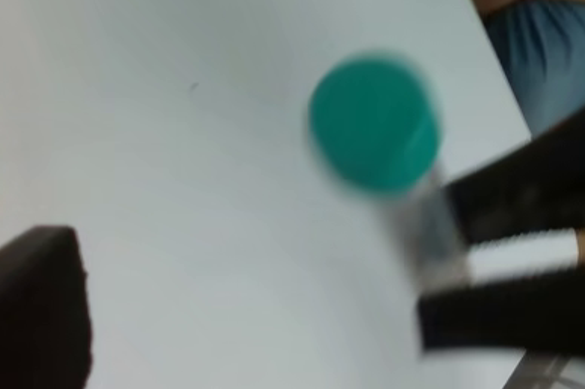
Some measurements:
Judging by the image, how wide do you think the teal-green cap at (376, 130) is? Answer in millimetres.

18 millimetres or so.

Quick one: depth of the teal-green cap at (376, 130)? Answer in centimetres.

Somewhere near 13.6 centimetres.

